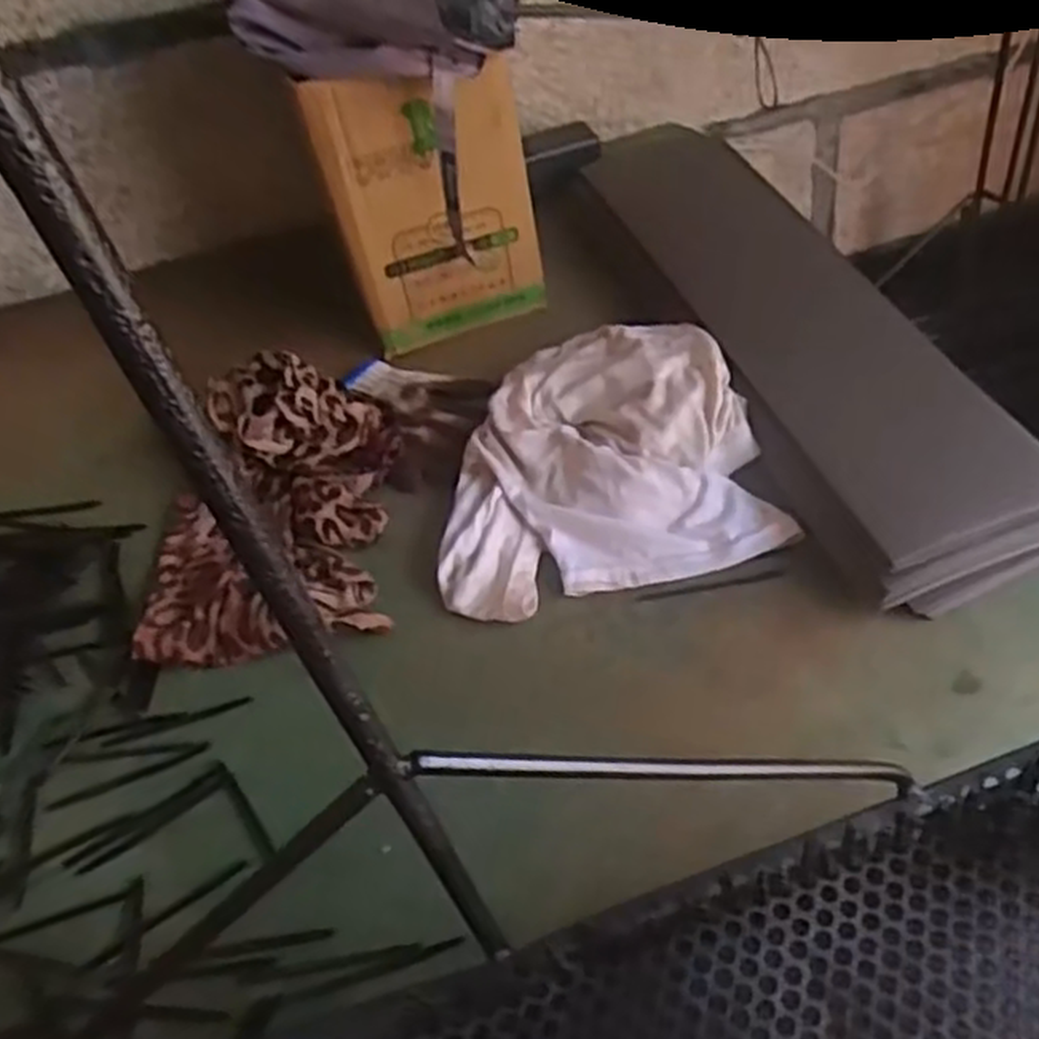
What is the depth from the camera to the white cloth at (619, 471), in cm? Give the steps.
Edge pixels: (446, 607), (789, 515)
Physical size across the view ≈ 27.0 cm
Size in the image = √((789 - 446)² + (607 - 515)²) = 355 px
Focal length ≈ 940 px
Distance = focal length · physical size / size in the image = 940 · 27.0 / 355 = 71.5 cm
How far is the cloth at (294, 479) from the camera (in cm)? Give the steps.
Edge pixels: (262, 351), (262, 657)
Physical size across the view ≈ 22.6 cm
Size in the image = 657 - 351 = 306 px
Distance = focal length · physical size / size in the image = 940 · 22.6 / 306 = 69.4 cm
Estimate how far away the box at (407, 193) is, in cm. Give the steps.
Edge pixels: (358, 82), (403, 355)
Physical size across the view ≈ 22.9 cm
Size in the image = √((403 - 358)² + (355 - 82)²) = 277 px
Distance = focal length · physical size / size in the image = 940 · 22.9 / 277 = 77.7 cm
